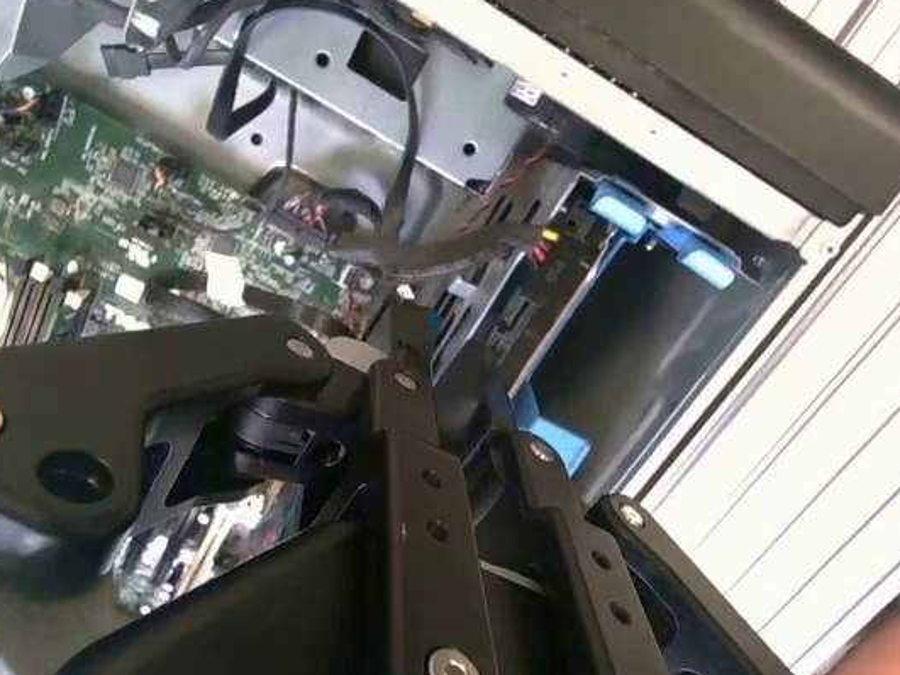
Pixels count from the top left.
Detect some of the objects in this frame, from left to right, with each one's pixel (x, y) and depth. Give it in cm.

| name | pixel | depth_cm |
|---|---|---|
| black cable | [122, 61] | 30.0 |
| black cable | [351, 200] | 32.4 |

